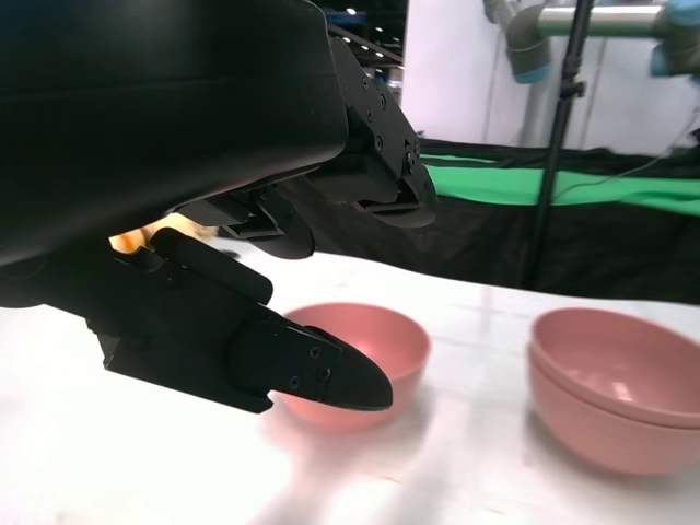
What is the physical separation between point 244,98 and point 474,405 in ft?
1.04

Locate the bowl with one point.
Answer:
(368, 350)

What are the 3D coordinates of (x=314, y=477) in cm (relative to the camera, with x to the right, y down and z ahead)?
(-2.4, 12.6, 25.3)

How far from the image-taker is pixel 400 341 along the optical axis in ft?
1.09

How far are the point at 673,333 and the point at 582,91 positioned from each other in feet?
1.72

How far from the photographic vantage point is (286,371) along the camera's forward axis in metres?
0.11

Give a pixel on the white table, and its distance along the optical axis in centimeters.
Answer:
[459,461], 27.5 centimeters

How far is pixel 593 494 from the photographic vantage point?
25.5 cm

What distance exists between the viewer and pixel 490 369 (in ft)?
1.25

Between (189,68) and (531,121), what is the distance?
1.70 meters

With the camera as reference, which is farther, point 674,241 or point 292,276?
point 674,241

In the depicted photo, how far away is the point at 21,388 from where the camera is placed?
0.31 meters

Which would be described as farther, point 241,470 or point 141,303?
point 241,470

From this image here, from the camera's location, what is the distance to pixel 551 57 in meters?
1.30

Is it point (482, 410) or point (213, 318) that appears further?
point (482, 410)

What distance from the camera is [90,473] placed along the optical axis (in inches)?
9.71

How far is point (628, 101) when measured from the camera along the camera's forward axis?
1.64 m

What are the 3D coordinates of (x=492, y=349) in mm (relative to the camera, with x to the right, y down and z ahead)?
(131, 83, 415)

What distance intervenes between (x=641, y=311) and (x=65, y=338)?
2.040 ft
